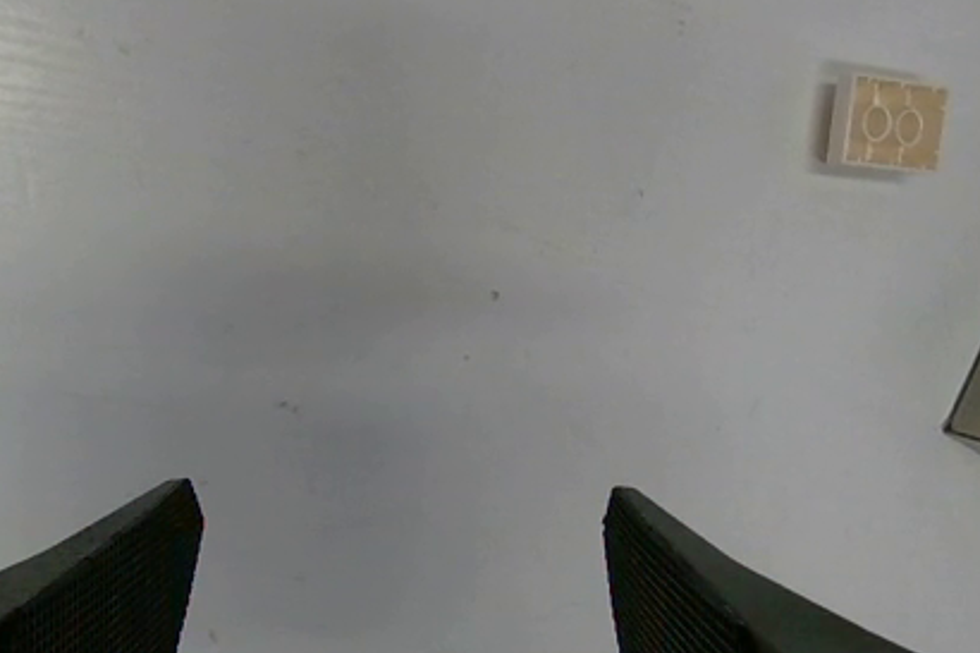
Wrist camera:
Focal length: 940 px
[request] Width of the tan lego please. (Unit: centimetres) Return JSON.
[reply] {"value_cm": 3.0}
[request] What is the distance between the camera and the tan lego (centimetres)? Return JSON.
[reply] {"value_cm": 33.1}
